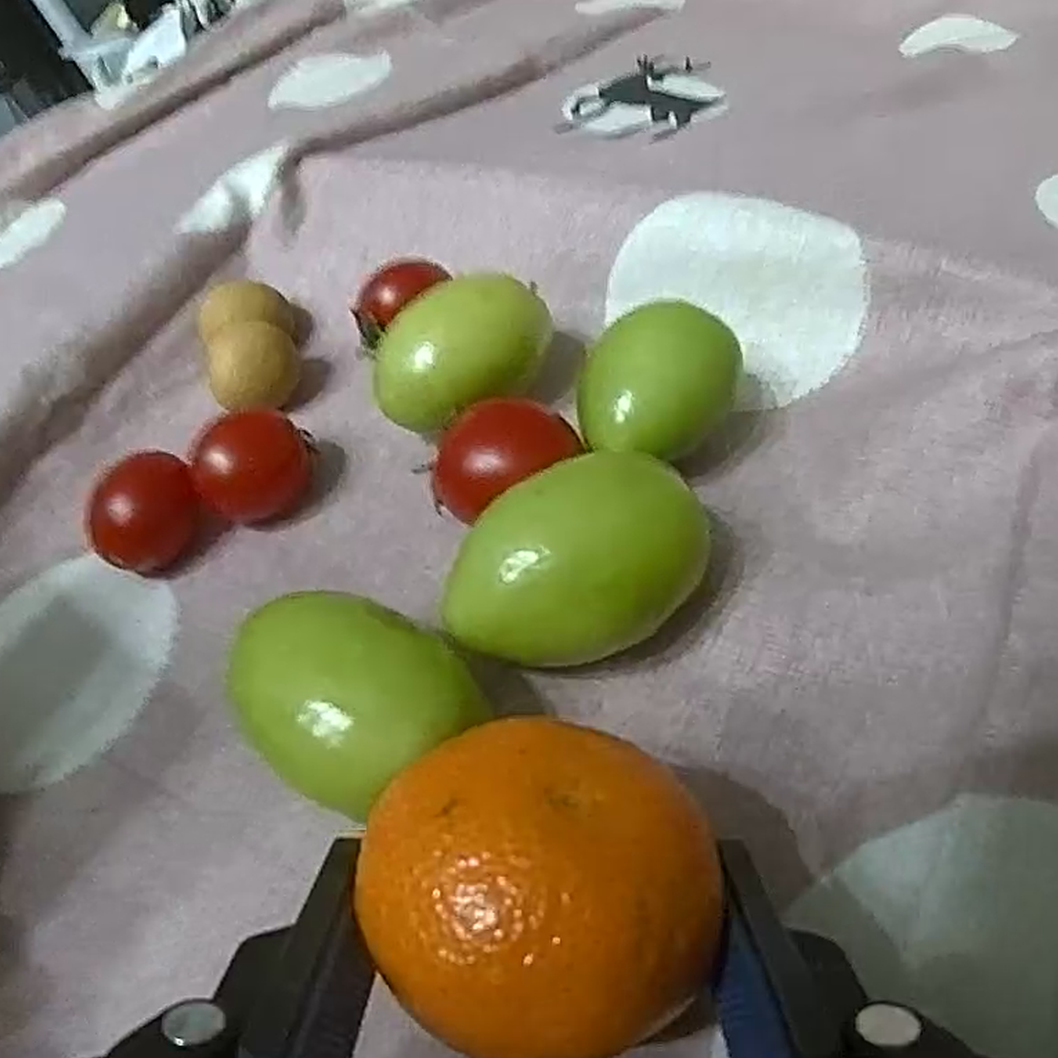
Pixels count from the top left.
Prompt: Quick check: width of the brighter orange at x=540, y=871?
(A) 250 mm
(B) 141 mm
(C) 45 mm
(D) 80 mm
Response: C

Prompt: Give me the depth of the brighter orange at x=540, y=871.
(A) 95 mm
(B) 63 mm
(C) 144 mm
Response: A

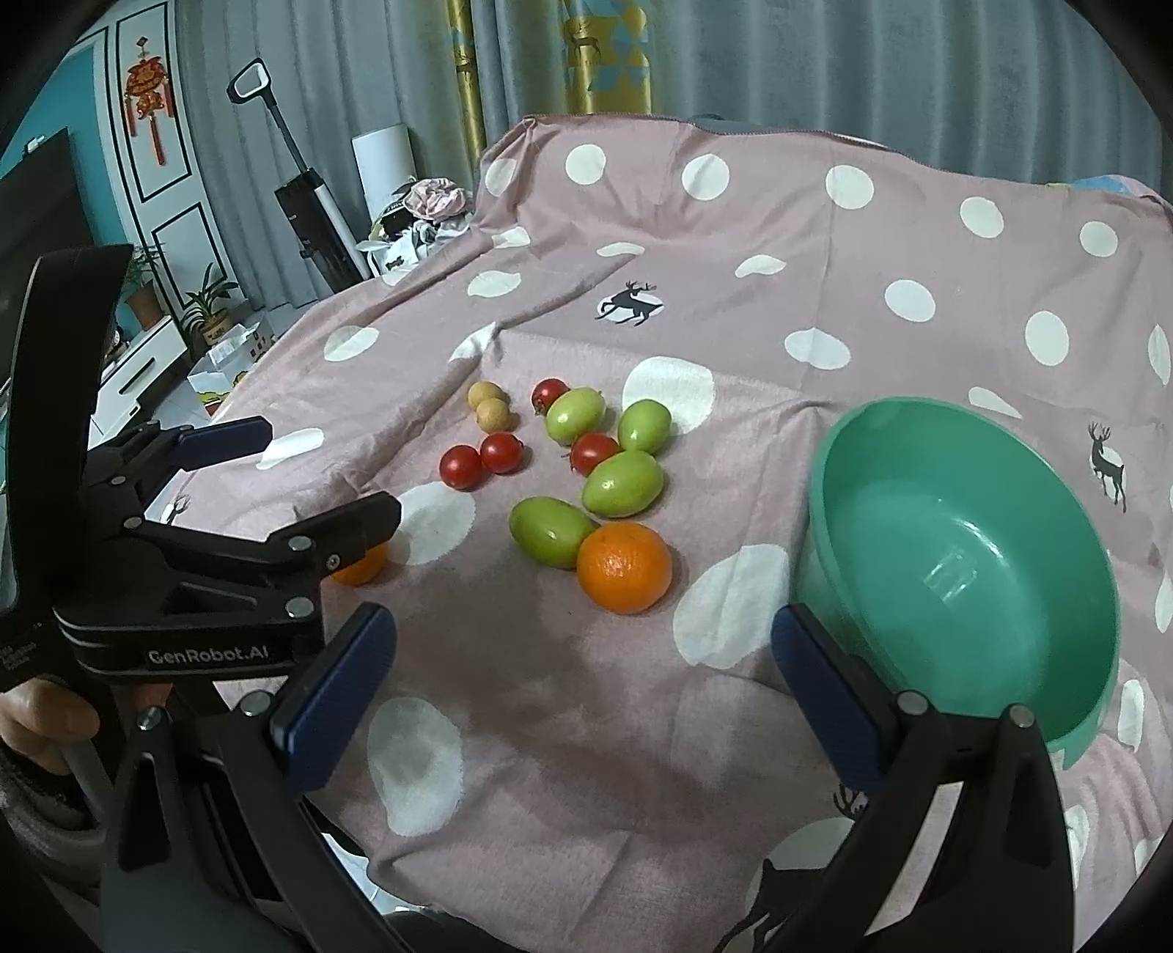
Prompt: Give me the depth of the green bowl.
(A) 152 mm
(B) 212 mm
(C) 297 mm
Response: B

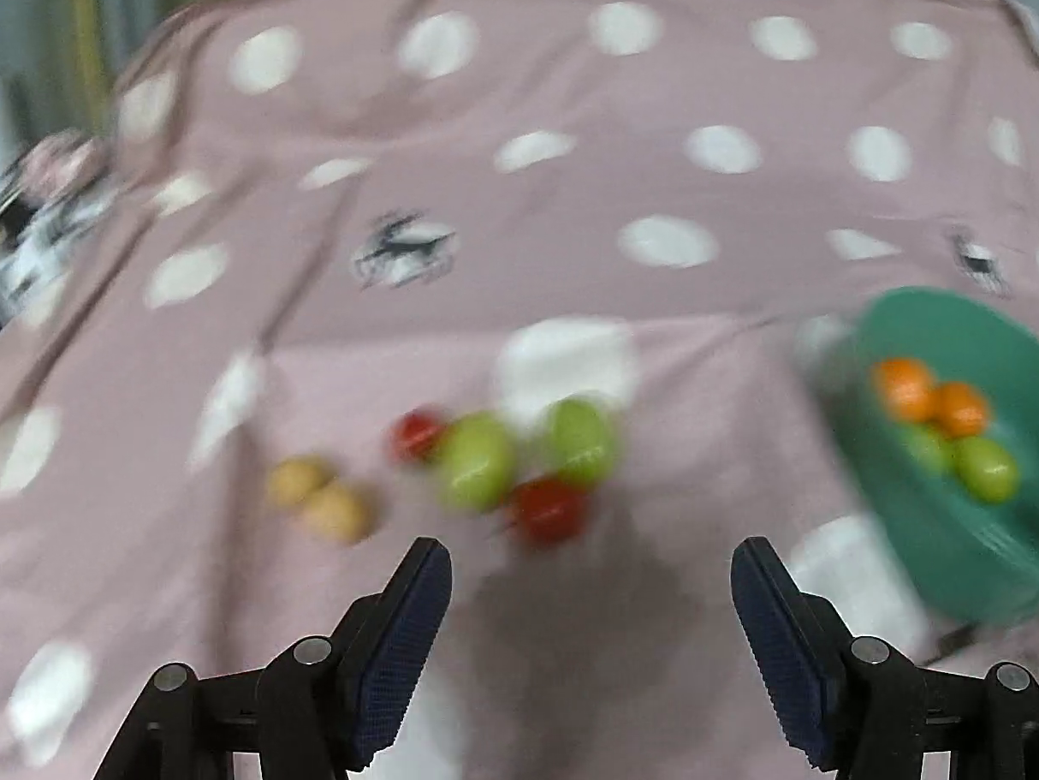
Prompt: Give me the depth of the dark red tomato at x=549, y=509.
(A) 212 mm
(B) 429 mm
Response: A

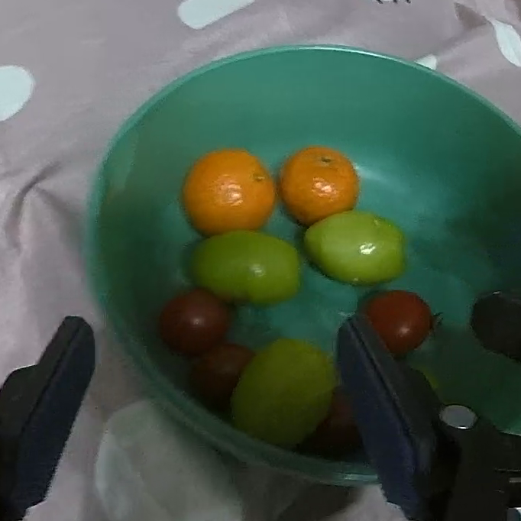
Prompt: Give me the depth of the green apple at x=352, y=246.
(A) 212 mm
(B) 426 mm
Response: A

